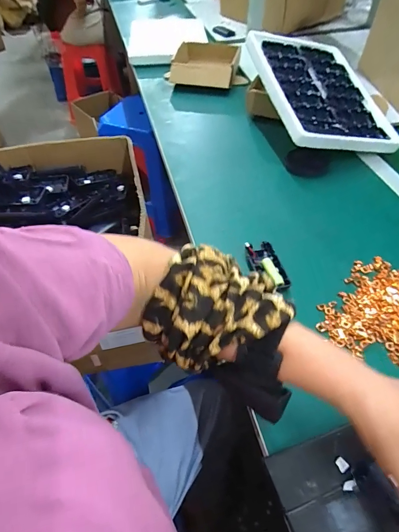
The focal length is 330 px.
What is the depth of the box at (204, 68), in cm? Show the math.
Opposite edges: (170, 65), (238, 65)
Real size ~ 19.2 cm
Size in pixels = 238 - 170 = 68 px
Distance = focal length * real size / size in pixels = 330 * 19.2 / 68 = 93.2 cm
